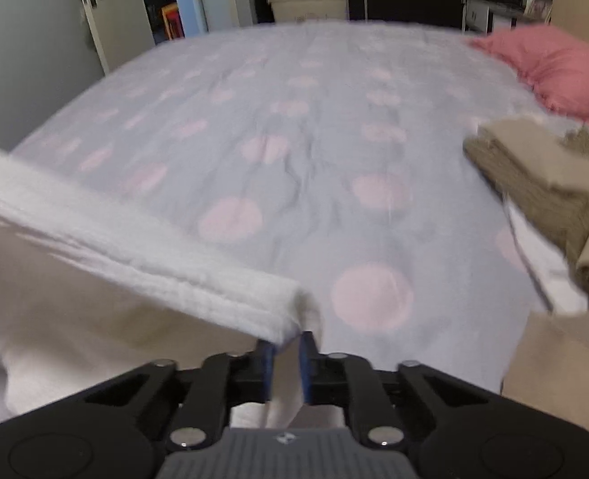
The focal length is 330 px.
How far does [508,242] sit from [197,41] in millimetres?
1443

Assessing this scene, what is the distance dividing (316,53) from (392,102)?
15.74 inches

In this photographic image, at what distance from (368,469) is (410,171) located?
39.5 cm

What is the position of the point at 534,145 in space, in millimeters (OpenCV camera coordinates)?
(323, -132, 357)

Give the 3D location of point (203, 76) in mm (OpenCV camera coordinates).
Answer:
(-233, -428, 784)

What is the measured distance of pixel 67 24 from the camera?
139.2 cm

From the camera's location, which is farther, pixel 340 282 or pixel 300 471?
pixel 340 282

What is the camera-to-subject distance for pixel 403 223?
333 millimetres

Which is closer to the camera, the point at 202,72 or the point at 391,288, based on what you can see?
the point at 391,288

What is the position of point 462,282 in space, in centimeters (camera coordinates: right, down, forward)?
(15.1, 3.7, 27.4)

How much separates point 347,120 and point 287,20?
213.5 centimetres

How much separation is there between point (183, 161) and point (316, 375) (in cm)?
43.2

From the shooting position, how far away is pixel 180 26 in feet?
10.170

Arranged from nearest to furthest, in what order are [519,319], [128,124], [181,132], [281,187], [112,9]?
[519,319], [281,187], [181,132], [128,124], [112,9]

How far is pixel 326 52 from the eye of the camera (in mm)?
836

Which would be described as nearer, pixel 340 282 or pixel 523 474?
pixel 523 474

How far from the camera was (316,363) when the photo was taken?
9.9 centimetres

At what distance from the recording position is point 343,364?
0.308 feet

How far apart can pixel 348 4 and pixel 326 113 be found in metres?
1.935

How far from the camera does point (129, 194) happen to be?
0.419m

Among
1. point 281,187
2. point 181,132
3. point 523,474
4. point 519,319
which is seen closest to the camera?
point 523,474

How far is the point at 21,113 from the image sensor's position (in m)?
1.293

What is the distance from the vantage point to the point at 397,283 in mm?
281
